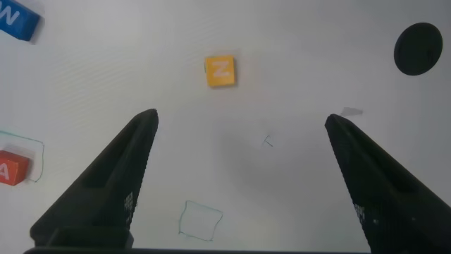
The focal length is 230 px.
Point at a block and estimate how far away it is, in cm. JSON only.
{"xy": [220, 64], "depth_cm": 23.9}
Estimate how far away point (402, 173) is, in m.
0.09
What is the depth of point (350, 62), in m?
0.26
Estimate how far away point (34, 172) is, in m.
0.27
